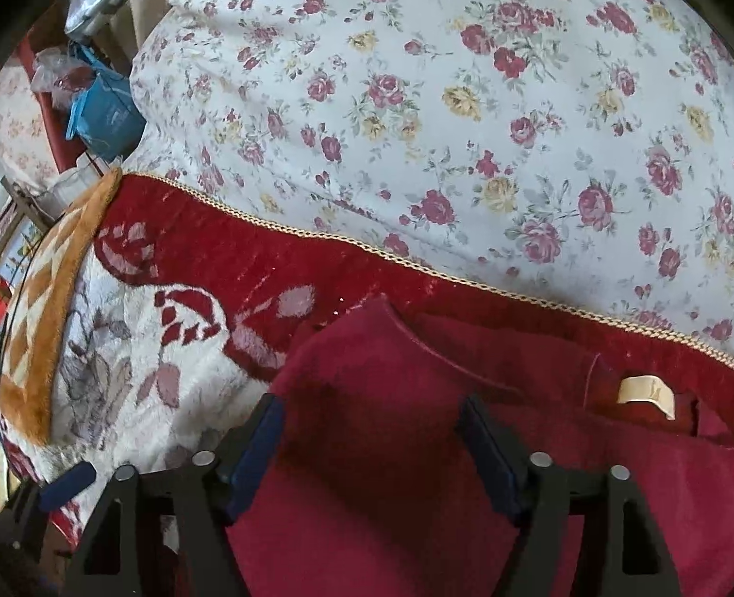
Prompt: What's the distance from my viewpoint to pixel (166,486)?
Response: 58 millimetres.

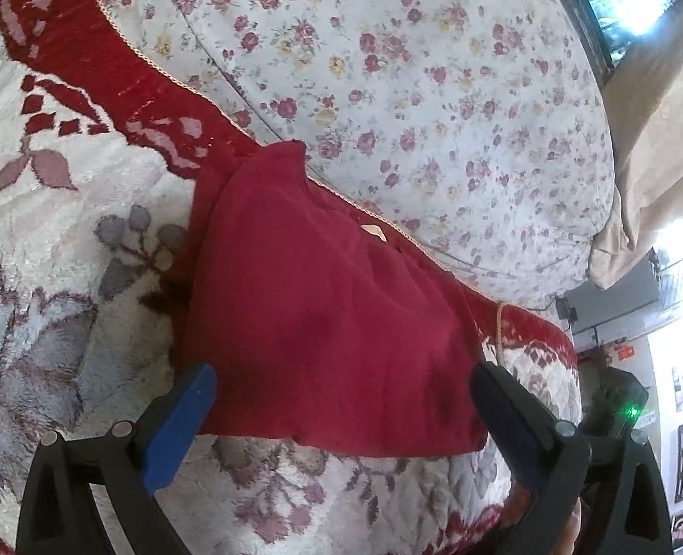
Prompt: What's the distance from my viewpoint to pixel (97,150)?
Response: 163 millimetres.

